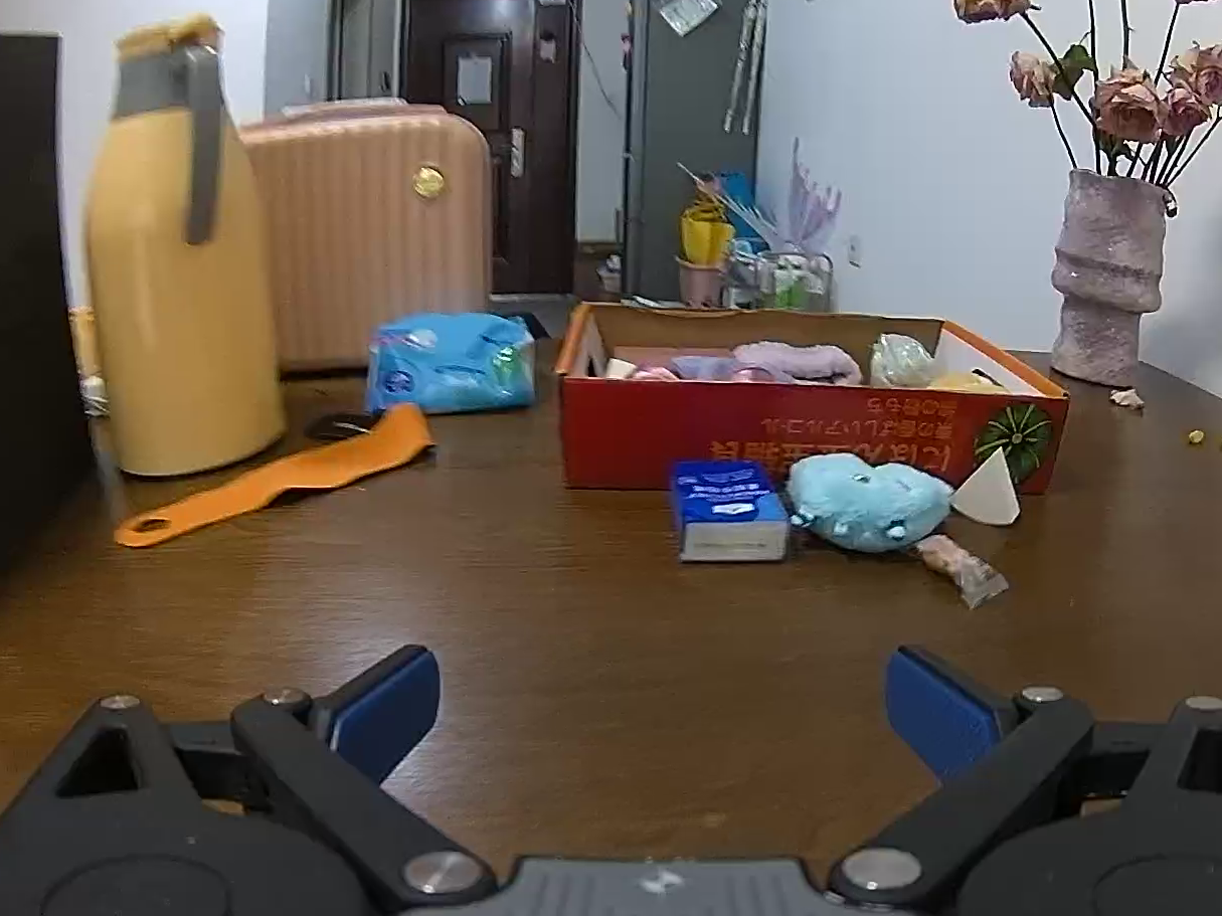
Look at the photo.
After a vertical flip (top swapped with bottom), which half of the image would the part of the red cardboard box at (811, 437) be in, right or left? Right.
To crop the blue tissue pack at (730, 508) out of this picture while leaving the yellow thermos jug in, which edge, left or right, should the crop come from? Right.
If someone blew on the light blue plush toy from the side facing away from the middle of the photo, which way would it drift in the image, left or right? Left.
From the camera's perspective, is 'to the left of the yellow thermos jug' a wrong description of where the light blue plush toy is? Yes.
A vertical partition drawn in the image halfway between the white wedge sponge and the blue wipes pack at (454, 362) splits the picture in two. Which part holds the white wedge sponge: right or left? Right.
